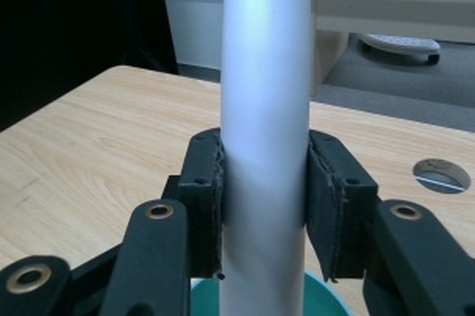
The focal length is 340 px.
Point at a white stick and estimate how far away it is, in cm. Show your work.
Location: (266, 69)
Edge pixels: (222, 135), (306, 136)
Size in pixels = sqrt((306 - 222)^2 + (136 - 135)^2) = 84 px
Physical size: about 2.3 cm
Distance = focal length * physical size / size in pixels = 340 * 2.3 / 84 = 9.3 cm
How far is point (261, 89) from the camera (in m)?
0.086
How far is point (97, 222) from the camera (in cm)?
33.5
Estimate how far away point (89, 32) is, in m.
1.262
